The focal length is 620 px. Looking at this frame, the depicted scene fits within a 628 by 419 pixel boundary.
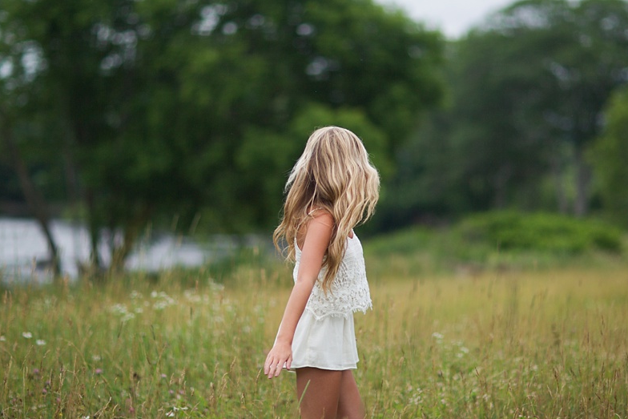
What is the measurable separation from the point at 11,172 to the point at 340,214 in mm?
32551

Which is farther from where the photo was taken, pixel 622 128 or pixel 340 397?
pixel 622 128

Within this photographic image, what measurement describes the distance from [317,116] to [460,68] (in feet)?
83.7

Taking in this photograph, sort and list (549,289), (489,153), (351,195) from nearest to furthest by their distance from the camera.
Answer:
(351,195)
(549,289)
(489,153)

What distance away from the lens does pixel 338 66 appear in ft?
54.4

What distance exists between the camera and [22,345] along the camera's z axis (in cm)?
430

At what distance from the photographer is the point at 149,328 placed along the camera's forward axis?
4.68 meters

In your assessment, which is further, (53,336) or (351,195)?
(53,336)

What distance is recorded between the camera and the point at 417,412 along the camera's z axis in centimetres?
346

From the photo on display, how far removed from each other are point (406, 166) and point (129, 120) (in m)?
29.9

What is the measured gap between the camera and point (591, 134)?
35.4 m

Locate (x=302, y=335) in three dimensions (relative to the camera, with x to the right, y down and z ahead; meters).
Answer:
(-0.05, 0.55, 2.69)

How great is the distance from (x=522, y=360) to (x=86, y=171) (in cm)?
1395

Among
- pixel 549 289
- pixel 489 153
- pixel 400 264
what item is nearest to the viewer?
pixel 549 289

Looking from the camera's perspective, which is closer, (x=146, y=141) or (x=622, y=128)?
(x=146, y=141)

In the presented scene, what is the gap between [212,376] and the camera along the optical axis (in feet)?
12.3

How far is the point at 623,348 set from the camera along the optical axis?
3.72 metres

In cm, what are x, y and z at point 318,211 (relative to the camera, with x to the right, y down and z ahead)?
(2, 1, 260)

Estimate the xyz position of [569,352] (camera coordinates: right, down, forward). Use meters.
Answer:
(1.65, 0.92, 3.94)

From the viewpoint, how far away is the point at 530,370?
12.4 feet

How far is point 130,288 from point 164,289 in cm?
31

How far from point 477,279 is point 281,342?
7.93 m

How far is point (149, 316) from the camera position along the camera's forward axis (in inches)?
193
